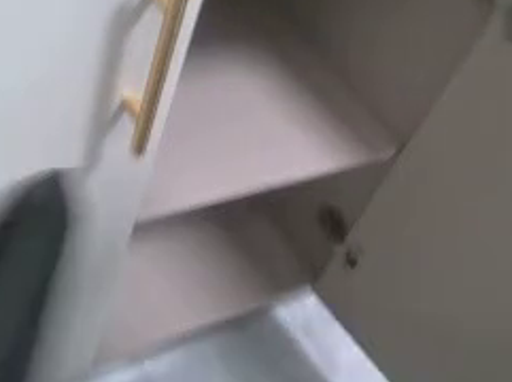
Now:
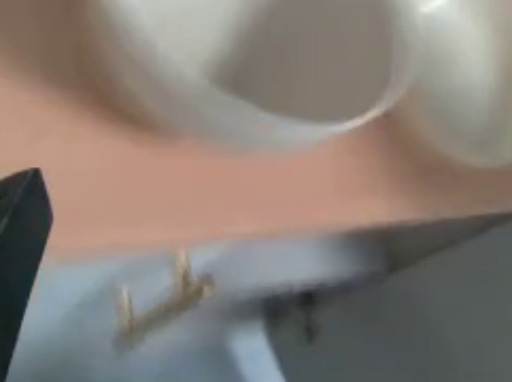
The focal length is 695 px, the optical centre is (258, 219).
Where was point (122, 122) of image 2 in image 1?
out of view
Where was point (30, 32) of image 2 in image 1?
out of view
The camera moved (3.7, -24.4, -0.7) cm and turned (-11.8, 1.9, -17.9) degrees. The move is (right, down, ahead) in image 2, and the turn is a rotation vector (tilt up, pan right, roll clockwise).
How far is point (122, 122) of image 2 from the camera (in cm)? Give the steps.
In image 1: out of view, so can't triangulate
Depth ≈ 29.2 cm
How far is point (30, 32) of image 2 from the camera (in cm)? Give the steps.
In image 1: out of view, so can't triangulate
Depth ≈ 28.9 cm
